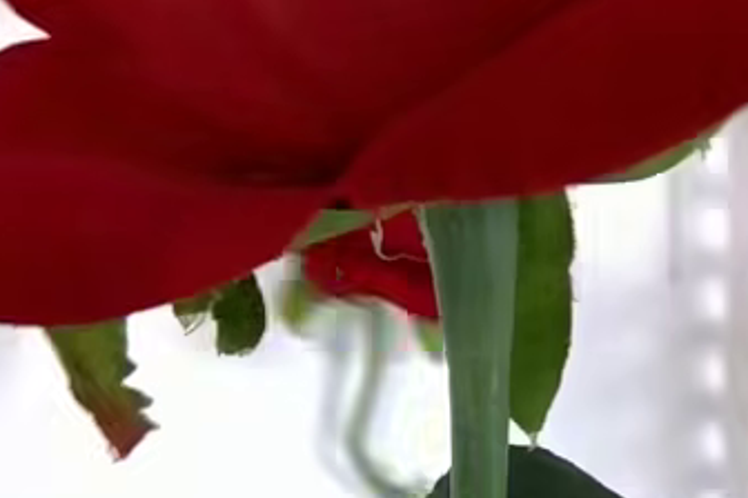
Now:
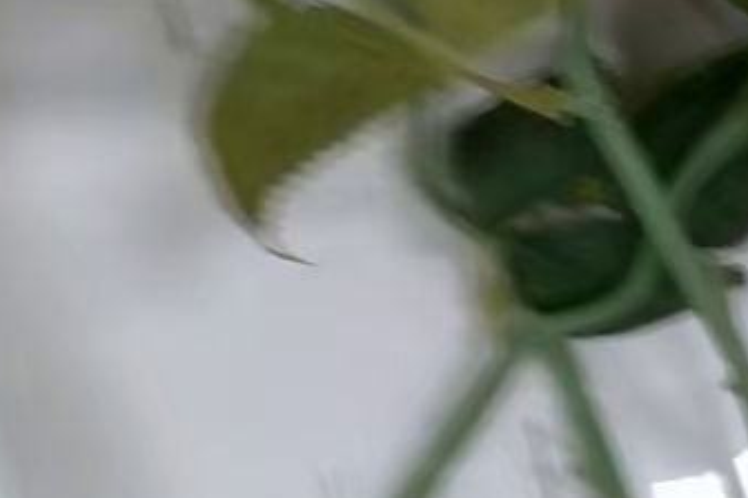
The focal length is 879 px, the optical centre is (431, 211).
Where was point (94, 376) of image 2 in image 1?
out of view
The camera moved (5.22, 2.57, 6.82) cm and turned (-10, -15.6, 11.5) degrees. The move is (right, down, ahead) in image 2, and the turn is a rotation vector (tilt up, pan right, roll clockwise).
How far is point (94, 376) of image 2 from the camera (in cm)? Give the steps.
Match in image 1: out of view, so can't triangulate
Estimated depth ≈ 20.2 cm
